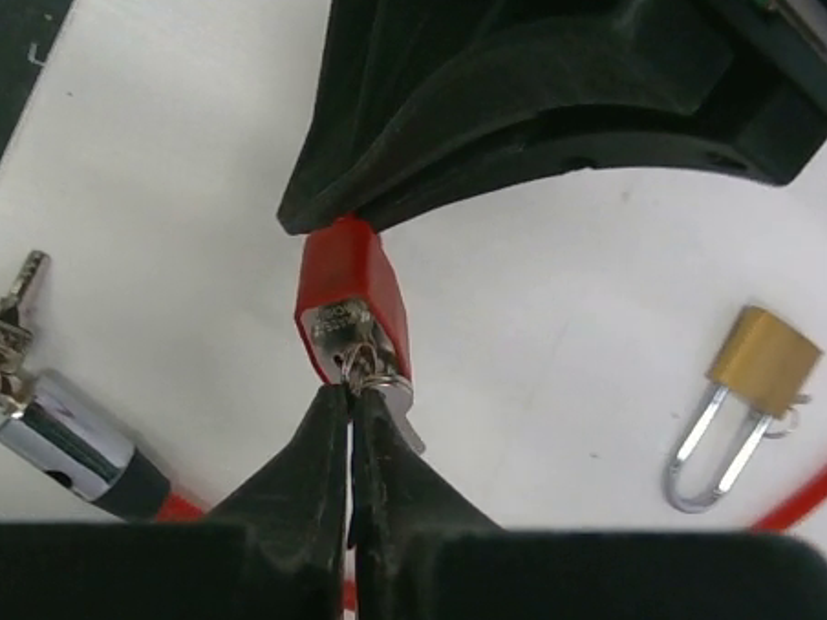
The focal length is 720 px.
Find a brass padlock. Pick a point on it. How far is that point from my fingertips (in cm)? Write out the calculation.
Where the fingertips would meet: at (350, 407), depth ≈ 14.9 cm
Brass padlock: at (763, 363), depth ≈ 37.5 cm
Forward = object depth - fingertip depth = 37.5 - 14.9 = 22.6 cm
Right of the fingertips ≈ 21.7 cm
Down from the fingertips ≈ 0.6 cm
Distance = √(forward² + right² + down²) = √(22.6² + 21.7² + 0.6²) = 31.3 cm
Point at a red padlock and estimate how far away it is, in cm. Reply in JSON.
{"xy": [350, 300], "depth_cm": 14.8}
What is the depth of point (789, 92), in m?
0.111
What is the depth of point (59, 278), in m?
0.235
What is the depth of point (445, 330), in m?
0.303
